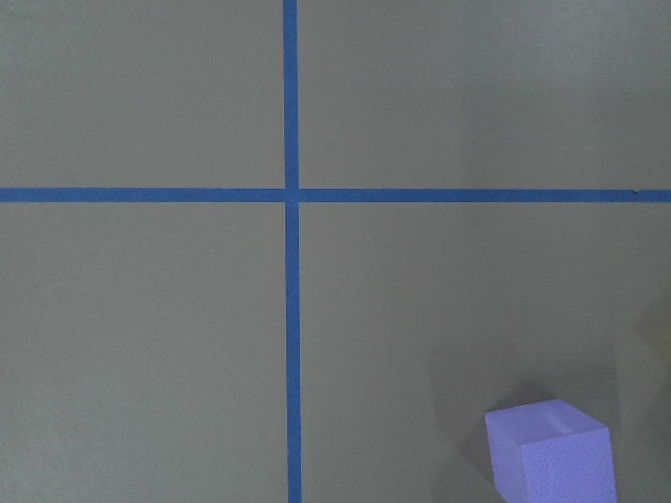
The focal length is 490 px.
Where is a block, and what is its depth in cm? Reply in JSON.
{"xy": [550, 451], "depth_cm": 31.4}
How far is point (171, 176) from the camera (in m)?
0.346
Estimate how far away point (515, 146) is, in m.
0.368
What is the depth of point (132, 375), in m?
0.348
